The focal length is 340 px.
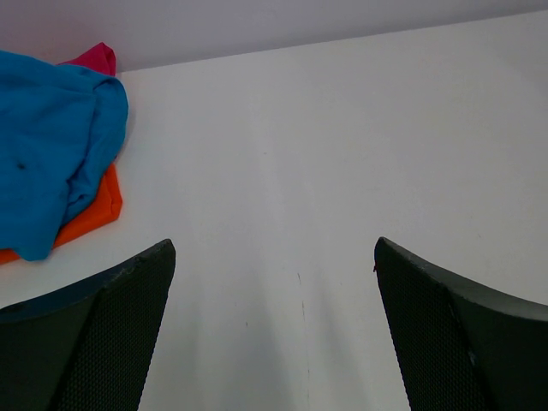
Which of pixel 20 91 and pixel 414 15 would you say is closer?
pixel 20 91

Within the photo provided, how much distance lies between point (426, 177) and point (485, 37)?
328 mm

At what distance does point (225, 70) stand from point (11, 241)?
338 millimetres

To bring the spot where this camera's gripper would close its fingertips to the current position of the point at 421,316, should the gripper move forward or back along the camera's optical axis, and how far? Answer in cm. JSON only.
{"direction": "back", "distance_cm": 4.6}

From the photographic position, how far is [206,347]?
0.249m

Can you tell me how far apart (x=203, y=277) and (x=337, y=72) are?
13.33 inches

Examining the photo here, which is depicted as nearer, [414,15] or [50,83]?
[50,83]

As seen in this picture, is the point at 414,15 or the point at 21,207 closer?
the point at 21,207

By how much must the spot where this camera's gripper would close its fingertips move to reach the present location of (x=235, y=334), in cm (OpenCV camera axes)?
(-2.9, 7.8, 10.4)

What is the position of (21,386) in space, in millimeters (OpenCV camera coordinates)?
(-49, 34, 64)

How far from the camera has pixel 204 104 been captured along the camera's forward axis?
1.415 ft

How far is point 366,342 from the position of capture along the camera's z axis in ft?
0.802

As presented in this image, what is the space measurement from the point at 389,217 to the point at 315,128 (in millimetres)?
145

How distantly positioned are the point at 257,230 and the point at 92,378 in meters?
0.228

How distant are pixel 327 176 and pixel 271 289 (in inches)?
5.32

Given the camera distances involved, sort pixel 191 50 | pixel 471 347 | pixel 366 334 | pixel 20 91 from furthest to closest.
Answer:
pixel 191 50
pixel 20 91
pixel 366 334
pixel 471 347

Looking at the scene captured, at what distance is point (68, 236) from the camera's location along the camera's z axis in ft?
1.008

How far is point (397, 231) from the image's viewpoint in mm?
301

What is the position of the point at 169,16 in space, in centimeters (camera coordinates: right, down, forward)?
(-14.9, -26.5, 45.8)

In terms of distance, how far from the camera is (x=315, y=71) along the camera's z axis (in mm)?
466

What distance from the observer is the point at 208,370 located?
23.9 centimetres

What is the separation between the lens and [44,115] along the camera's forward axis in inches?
12.07

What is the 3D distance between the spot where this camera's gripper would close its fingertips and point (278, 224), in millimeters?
163

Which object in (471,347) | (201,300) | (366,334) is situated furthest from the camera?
(201,300)

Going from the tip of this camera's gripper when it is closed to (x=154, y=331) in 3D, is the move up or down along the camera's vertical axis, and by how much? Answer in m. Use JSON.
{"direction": "down", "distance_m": 0.029}

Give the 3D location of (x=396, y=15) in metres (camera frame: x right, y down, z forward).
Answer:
(0.186, -0.298, 0.514)

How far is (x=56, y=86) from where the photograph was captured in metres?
0.319
